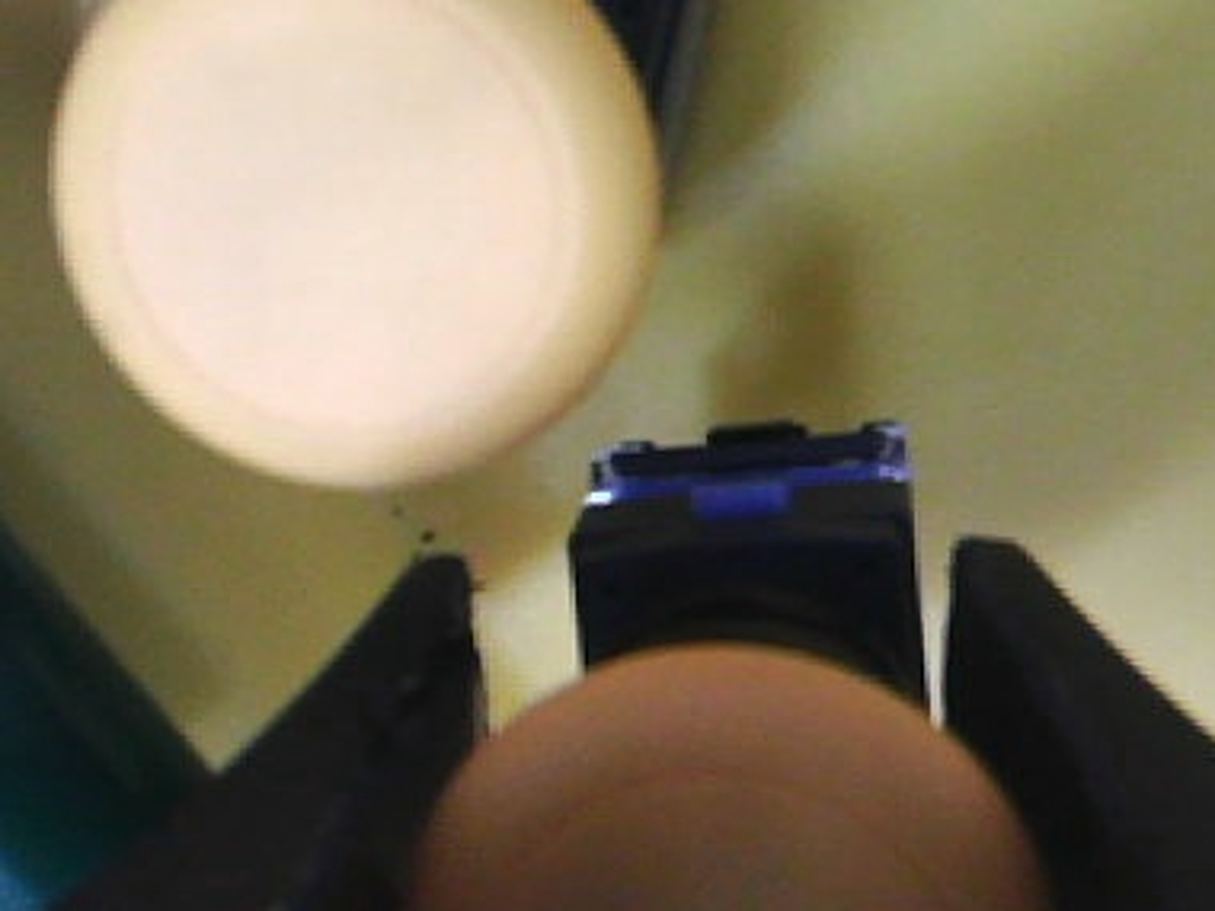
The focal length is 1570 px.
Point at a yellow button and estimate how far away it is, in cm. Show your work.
Position in the image: (356, 171)
Endpoints: (52, 188), (657, 188)
Apparent span = 657 - 52 = 605 px
True span ≈ 3.9 cm
Depth = focal length × true span / apparent span = 1570 × 3.9 / 605 = 10.1 cm
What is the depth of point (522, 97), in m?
0.10
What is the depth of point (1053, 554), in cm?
17.9
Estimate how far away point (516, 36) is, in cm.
9.6
